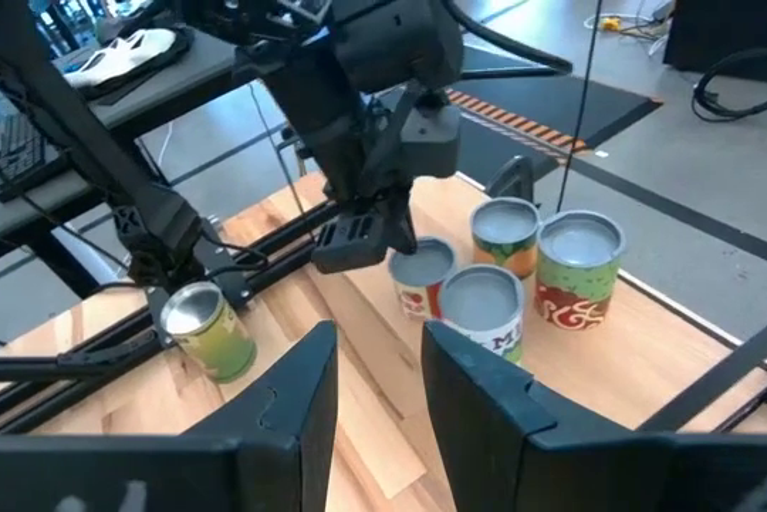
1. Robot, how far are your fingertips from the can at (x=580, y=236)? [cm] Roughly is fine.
around 33 centimetres
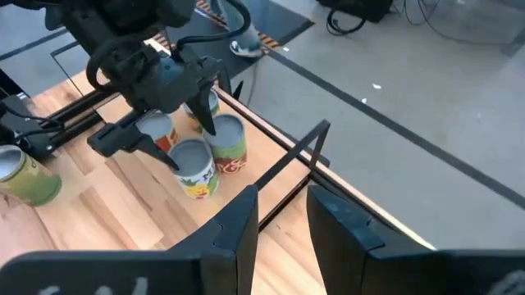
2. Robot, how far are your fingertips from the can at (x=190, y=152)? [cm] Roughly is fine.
around 30 centimetres
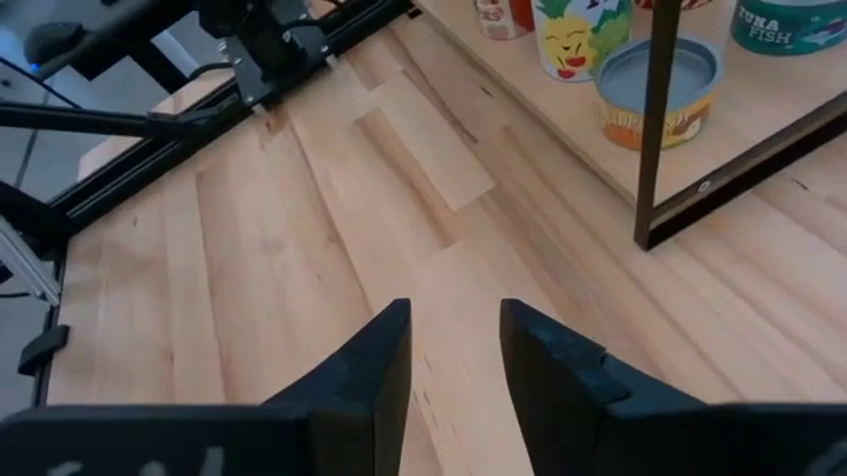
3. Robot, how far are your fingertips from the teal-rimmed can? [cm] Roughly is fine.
around 28 centimetres
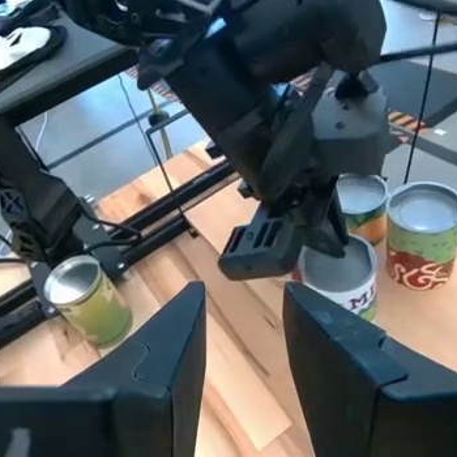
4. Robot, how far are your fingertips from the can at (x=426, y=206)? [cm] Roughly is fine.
around 33 centimetres
